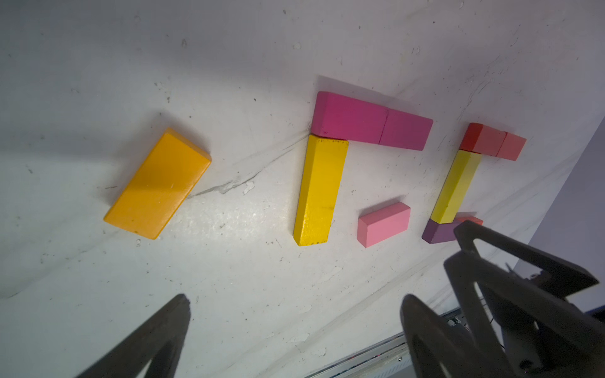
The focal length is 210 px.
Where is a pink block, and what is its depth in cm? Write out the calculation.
Location: (383, 223)
Endpoints: (357, 235), (410, 211)
Apparent span = sqrt((410 - 357)^2 + (235 - 211)^2) = 58 px
Real span: about 6.7 cm
Distance = focal length * real span / apparent span = 210 * 6.7 / 58 = 24.3 cm
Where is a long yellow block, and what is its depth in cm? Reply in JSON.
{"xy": [465, 164], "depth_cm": 24.8}
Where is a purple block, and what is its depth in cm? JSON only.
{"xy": [438, 232], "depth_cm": 27.7}
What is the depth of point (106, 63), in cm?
10.5
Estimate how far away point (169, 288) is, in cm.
16.4
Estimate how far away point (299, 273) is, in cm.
21.6
